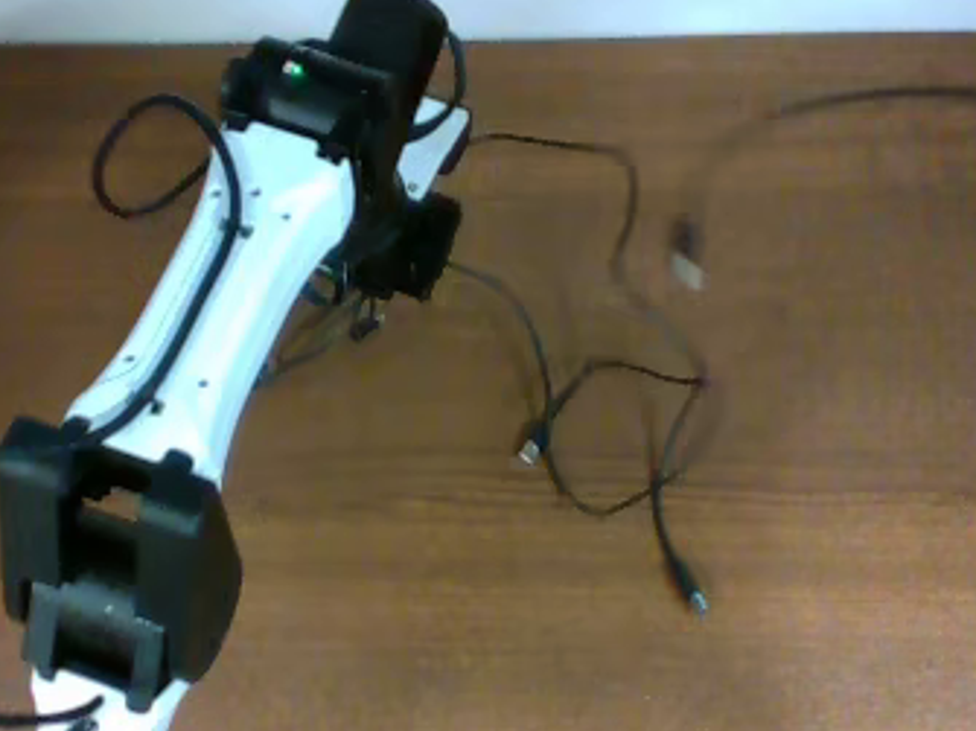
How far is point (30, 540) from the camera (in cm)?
55.5
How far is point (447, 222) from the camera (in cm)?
79.3
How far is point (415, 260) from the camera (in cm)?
79.2
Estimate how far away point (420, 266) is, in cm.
79.1
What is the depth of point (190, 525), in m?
0.524
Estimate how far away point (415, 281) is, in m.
0.790
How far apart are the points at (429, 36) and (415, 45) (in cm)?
1.2
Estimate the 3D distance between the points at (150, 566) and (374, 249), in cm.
29.2
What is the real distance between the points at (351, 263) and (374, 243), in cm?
3.5
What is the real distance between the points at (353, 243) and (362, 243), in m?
0.005
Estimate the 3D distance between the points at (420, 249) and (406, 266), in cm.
1.4
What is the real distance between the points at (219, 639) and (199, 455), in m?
0.112
